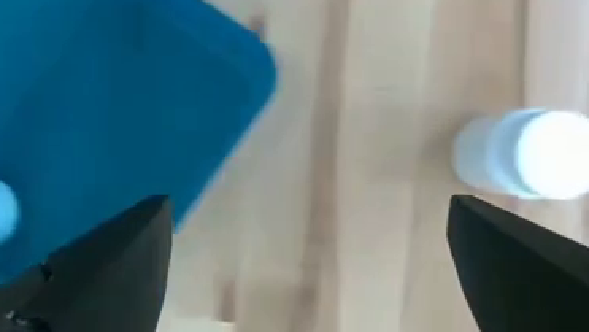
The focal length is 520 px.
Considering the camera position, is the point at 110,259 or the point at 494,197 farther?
the point at 494,197

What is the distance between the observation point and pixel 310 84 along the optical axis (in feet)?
0.904

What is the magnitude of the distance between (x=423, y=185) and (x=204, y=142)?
0.389 ft

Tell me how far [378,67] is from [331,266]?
10.9cm

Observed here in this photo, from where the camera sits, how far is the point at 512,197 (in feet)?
0.922

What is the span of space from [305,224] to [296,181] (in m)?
0.023

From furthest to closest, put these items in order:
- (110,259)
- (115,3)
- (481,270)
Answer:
(115,3) → (481,270) → (110,259)

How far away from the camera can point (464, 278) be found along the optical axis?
4.13 inches

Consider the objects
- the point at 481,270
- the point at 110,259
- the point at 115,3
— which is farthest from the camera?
the point at 115,3

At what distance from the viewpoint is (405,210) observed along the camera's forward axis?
27.9 centimetres

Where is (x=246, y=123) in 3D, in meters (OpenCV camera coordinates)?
(-0.025, -0.022, 0.266)

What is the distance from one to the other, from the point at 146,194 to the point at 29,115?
77mm

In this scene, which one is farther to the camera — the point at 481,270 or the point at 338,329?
the point at 338,329

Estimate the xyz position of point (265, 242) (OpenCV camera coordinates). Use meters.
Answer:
(-0.015, 0.040, 0.277)

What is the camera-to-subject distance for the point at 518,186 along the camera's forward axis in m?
0.213

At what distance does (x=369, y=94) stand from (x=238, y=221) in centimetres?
9.7

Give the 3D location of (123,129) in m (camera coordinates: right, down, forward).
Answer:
(-0.092, -0.020, 0.272)

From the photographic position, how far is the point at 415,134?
0.914 ft

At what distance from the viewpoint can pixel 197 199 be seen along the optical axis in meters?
0.272

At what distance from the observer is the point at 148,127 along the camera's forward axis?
0.273 meters

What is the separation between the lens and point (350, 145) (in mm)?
277

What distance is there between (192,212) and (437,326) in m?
0.143

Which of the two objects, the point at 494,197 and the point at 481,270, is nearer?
the point at 481,270
